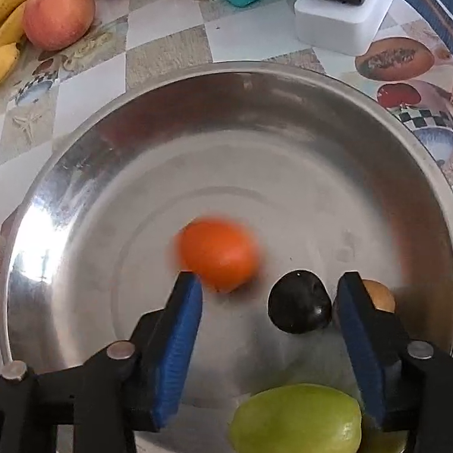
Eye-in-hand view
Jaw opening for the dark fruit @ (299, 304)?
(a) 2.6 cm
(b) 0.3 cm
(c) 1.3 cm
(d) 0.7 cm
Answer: a
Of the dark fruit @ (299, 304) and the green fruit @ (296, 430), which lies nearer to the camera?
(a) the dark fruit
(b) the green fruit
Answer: b
